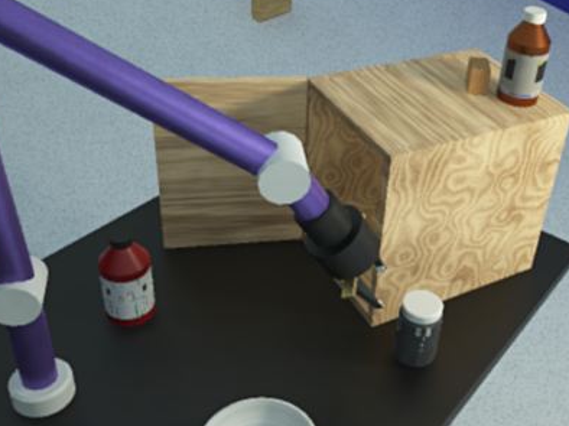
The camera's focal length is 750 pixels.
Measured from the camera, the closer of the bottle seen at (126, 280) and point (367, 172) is the bottle seen at (126, 280).
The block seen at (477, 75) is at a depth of 1064 millimetres.
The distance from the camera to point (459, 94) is 1082 millimetres.
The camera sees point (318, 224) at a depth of 849 millimetres.
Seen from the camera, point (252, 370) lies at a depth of 1047 millimetres.
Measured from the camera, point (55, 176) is 2809 millimetres away.
